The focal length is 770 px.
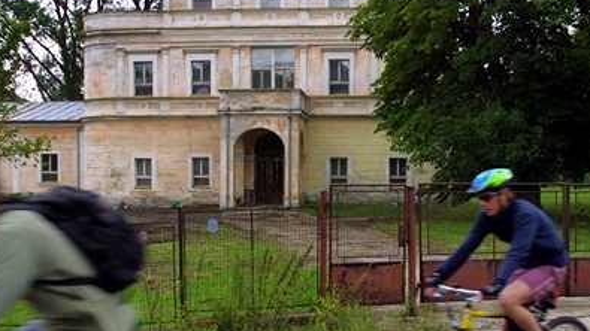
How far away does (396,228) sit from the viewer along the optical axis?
10843mm

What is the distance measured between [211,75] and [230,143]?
17.7 ft

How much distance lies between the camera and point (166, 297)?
32.4 feet

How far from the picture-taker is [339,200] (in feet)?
34.8

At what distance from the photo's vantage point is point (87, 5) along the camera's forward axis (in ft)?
181

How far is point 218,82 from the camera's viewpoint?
41.4 meters

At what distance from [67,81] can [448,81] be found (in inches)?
1379

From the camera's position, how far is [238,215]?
34.9 ft

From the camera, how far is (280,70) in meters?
41.3

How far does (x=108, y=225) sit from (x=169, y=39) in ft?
128

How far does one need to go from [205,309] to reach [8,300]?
6484mm

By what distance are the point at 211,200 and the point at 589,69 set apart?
2068 cm

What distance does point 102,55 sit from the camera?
41.6m

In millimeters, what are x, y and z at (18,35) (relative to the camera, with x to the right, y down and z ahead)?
(-5116, -2420, 14099)

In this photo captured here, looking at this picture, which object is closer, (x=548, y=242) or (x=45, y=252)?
(x=45, y=252)

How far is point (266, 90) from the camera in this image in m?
37.7

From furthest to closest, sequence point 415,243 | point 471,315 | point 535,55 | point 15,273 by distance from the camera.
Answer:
1. point 535,55
2. point 415,243
3. point 471,315
4. point 15,273

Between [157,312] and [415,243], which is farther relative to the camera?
[415,243]

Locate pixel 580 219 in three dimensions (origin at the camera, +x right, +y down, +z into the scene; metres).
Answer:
(4.34, 0.83, 11.85)

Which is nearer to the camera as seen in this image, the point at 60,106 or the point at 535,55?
the point at 535,55

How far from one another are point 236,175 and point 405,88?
482 inches

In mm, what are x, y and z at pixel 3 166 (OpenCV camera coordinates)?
(-16671, 43, 43518)

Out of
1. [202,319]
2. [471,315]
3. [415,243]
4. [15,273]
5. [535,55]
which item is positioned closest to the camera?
[15,273]
